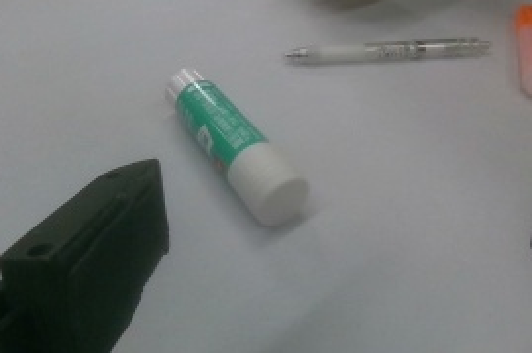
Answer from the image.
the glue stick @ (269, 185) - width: 2.3 cm
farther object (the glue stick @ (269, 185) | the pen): the pen
